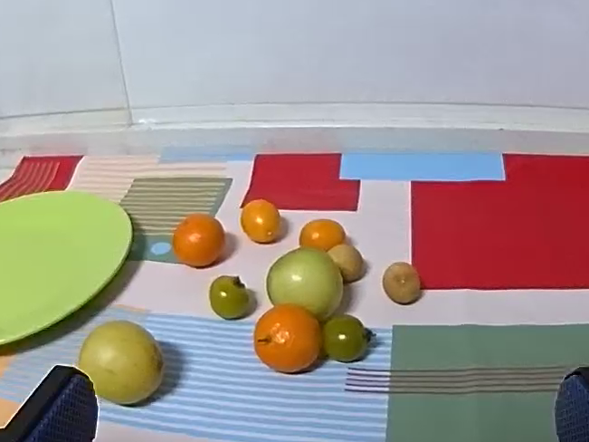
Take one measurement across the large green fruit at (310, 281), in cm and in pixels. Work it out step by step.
True span ≈ 4.8 cm
Opposite edges: (270, 268), (342, 292)
Span in pixels = √((342 − 270)² + (292 − 268)²) = 76 px
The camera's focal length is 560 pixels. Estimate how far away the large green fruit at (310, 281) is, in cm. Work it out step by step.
Depth = focal length × true span ÷ span in pixels = 560 × 4.8 ÷ 76 = 35.4 cm
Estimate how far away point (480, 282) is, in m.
0.392
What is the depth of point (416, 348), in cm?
34.1
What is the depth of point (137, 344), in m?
0.296
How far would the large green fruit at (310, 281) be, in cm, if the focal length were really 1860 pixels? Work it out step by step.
Depth = focal length × true span ÷ span in pixels = 1860 × 4.8 ÷ 76 = 117.5 cm
